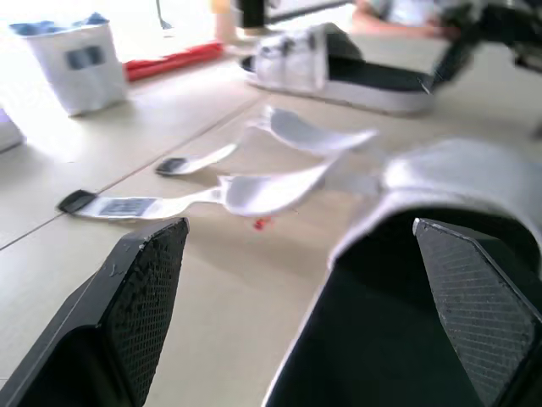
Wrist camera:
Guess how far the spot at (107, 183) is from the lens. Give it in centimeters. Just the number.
26.1
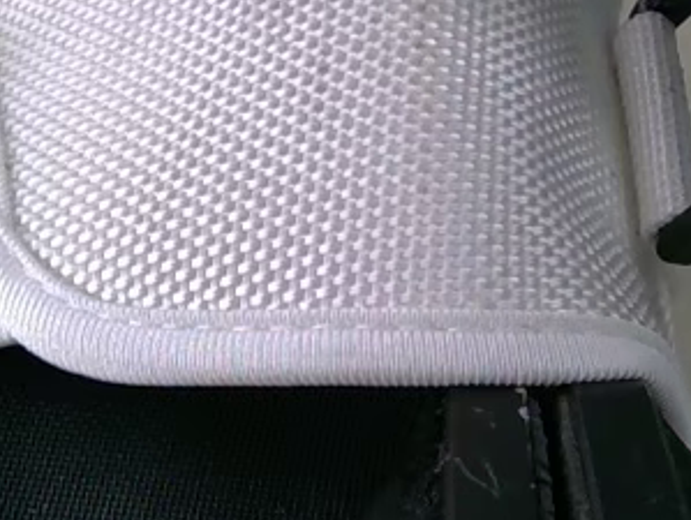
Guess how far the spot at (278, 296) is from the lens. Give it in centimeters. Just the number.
8.1
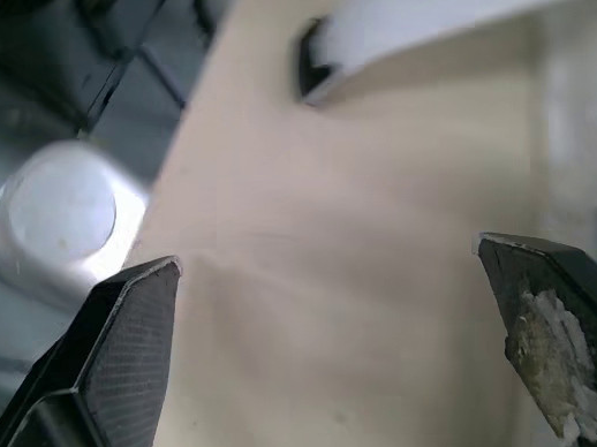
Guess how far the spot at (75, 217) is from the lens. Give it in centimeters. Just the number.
25.2
